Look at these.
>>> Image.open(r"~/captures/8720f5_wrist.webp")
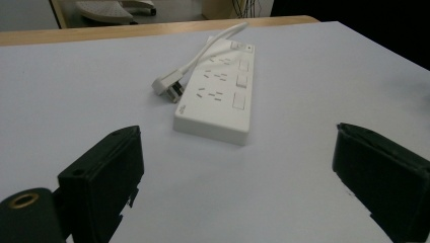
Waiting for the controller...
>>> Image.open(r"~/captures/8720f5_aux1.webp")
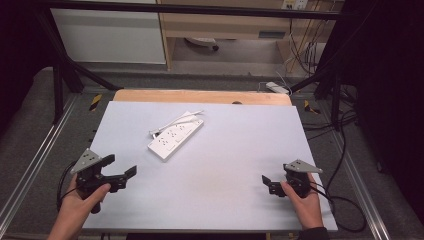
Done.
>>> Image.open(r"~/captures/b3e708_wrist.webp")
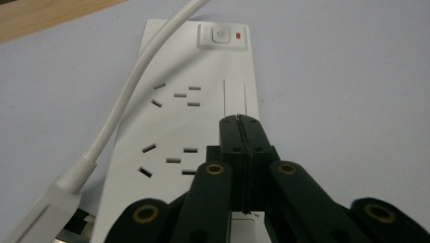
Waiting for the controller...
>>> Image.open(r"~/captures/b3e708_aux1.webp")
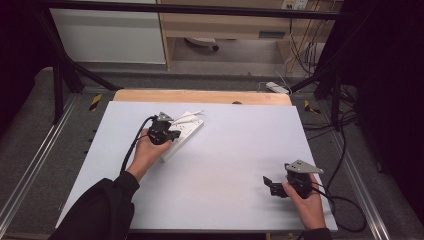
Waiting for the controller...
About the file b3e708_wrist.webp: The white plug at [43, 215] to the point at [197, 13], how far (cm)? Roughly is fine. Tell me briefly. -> Close to 21cm.
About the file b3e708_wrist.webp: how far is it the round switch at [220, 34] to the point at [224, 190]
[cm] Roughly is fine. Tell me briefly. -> Around 14cm.
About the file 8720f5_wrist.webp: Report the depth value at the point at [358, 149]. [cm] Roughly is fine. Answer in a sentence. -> It's 8cm away.
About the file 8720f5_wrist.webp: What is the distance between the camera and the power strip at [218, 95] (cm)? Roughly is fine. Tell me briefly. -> 28cm or so.
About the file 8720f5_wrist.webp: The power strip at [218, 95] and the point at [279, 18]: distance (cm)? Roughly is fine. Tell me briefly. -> About 49cm apart.
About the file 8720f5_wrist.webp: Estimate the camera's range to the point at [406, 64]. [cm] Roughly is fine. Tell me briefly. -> Somewhere near 50cm.
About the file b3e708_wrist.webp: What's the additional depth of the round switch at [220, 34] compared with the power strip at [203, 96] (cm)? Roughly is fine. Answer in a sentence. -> It's 3cm farther away.
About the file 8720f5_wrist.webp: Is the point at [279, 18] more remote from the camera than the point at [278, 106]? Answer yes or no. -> Yes.
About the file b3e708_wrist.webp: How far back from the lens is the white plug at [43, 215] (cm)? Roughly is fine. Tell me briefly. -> 10cm or so.
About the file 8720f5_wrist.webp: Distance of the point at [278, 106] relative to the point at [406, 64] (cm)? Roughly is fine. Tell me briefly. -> Close to 40cm.
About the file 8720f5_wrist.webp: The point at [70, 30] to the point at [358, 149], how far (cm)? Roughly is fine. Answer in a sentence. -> The distance is about 52cm.
